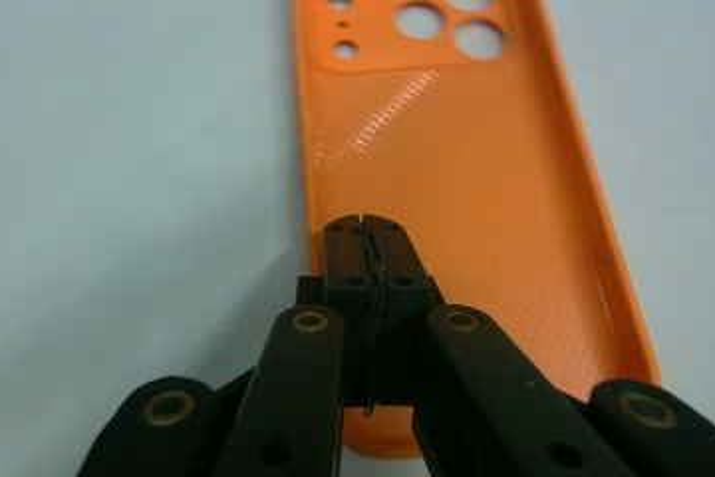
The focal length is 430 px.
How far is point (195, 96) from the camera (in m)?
0.14
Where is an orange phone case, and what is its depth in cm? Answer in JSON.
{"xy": [447, 150], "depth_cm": 12.1}
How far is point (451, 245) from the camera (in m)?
0.11
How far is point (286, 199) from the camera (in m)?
0.12
